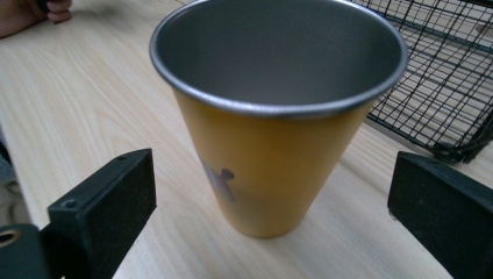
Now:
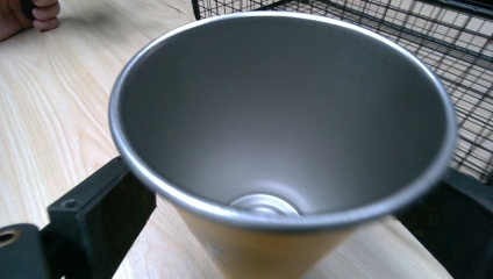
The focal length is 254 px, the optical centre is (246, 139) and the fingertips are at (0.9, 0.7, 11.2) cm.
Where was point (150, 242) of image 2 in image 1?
[163, 201]
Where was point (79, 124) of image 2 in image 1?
[96, 103]
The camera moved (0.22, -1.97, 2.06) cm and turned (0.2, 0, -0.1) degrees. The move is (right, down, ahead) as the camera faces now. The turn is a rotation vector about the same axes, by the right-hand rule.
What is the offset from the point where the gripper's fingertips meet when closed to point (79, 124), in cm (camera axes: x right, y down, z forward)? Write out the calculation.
Match in image 1: (96, 103)
Lens distortion: small
Without the rotation = (96, 103) rotated by (-0.2, 0, 0.1) degrees = (96, 104)
Parallax in y = 104 - 124 = -20 px
Pixels from centre = 104 - 139 = -35 px
Depth = (focal length · move down - pixels from centre · move ahead) / parallax = (254 · (-1.97) - (-35) · 2.06) / (-20) = (-500.38 - (-72.1)) / (-20) = -428.28 / (-20) = 21.4 cm
Right of the camera = (x - centre x) · depth / focal length = (79 - 246) · 21.4 / 254 = -14.1 cm
Down from the camera = (y - centre y) · depth / focal length = (124 - 139) · 21.4 / 254 = -1.3 cm
Offset = (right, down, depth) - fingertips = (-14.1, -1.3, 21.4) - (0.9, 0.7, 11.2) = (-15.0, -2.0, 10.2) cm
Between the fingers? no
